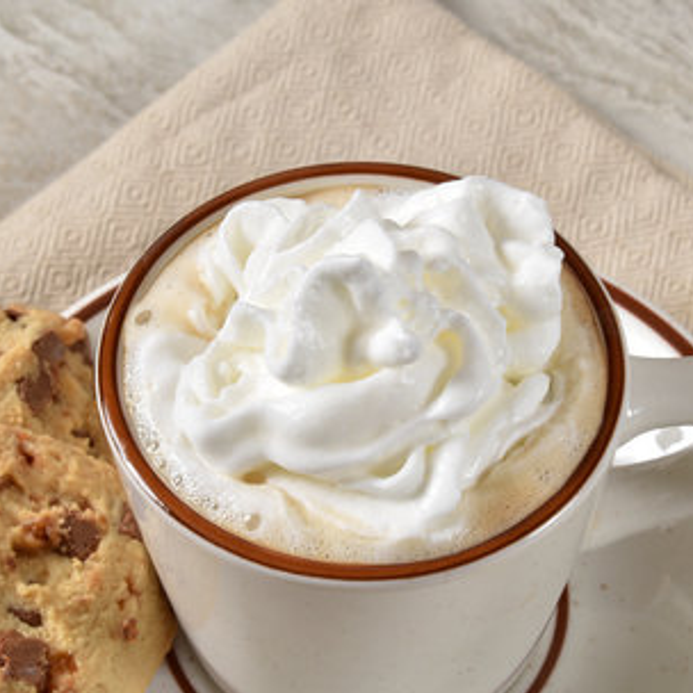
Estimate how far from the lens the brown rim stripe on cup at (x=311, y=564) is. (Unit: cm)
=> 28.1
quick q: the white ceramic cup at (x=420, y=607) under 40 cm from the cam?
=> Yes.
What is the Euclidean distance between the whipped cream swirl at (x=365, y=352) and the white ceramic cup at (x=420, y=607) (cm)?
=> 4.0
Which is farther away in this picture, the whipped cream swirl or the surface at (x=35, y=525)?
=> surface at (x=35, y=525)
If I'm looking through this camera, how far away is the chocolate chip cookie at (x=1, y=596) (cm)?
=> 32.2
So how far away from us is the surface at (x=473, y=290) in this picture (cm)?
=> 28.6
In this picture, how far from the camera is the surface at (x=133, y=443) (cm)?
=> 29.2
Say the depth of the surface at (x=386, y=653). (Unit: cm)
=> 30.3
